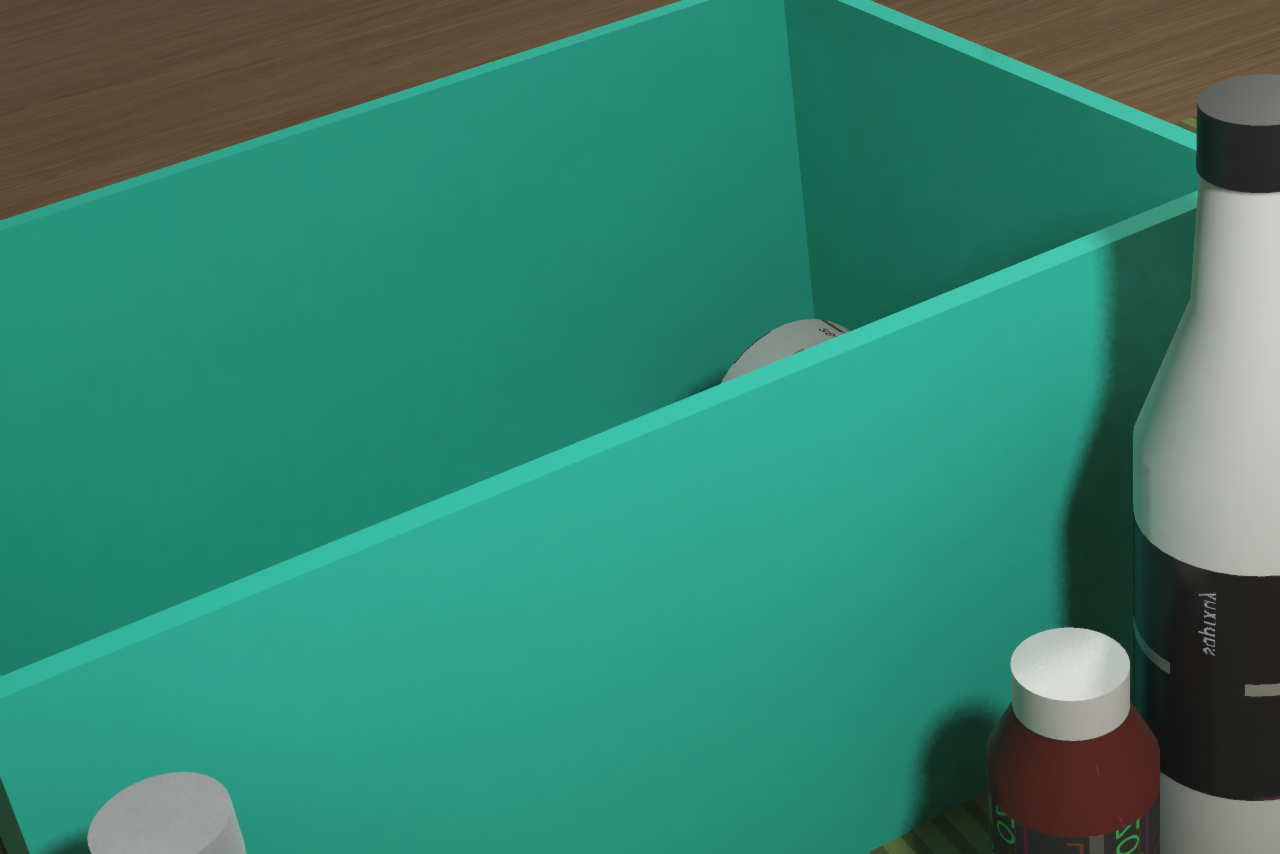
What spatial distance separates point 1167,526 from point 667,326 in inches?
12.74

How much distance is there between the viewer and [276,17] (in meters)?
3.962

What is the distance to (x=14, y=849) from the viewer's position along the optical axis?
569 millimetres

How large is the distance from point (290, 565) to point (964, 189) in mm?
330

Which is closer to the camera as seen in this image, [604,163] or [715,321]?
[604,163]

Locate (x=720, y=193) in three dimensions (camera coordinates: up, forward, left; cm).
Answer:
(9.1, 79.9, -3.2)

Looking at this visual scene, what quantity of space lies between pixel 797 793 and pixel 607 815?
64 mm

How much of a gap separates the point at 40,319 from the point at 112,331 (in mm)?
25

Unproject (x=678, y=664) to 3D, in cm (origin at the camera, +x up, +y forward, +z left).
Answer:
(-6.3, 54.0, -1.0)

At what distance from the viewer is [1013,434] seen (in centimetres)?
56.8

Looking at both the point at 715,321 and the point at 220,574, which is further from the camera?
the point at 715,321

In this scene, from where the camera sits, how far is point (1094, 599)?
614 millimetres

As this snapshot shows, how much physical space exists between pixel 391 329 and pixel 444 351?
25 millimetres

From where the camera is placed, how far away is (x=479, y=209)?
74.8cm

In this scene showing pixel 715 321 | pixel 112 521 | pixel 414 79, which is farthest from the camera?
pixel 414 79

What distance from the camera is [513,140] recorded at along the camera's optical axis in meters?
0.743

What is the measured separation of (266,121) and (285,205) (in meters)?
2.875

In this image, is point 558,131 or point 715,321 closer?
point 558,131

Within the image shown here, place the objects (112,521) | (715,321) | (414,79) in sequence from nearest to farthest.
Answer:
(112,521) < (715,321) < (414,79)

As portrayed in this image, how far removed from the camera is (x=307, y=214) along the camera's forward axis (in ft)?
2.344

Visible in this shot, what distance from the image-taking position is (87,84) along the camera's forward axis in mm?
3776

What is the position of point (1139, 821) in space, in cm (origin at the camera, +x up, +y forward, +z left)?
(-10.2, 52.8, -12.9)

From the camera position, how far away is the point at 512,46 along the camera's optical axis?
3657mm
